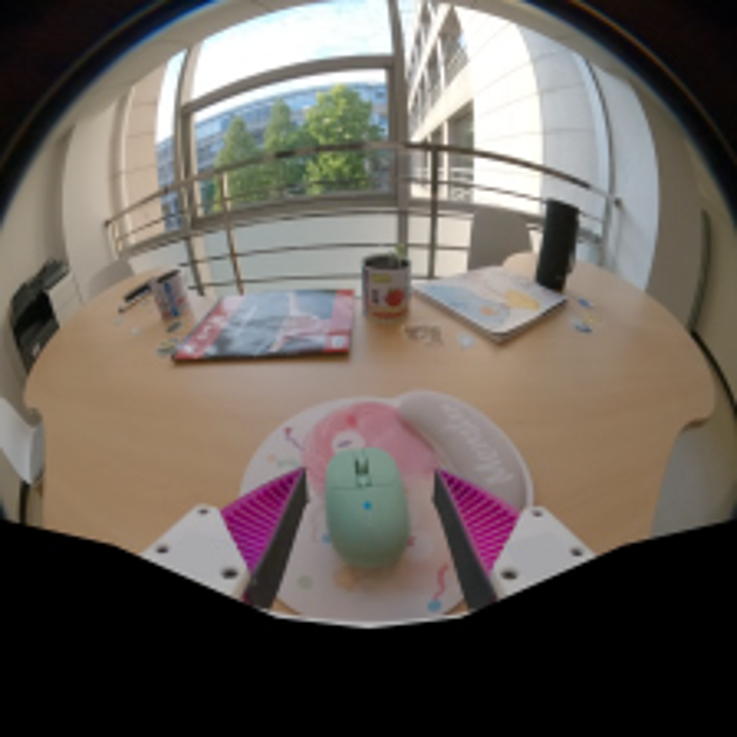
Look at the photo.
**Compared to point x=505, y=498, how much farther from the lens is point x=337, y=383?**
14.1 cm.

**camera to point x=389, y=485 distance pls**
19.4 cm.

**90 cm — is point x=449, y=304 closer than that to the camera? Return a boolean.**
True

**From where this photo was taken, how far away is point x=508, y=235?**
113.7 cm.

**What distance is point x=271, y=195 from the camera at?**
153.3 cm.

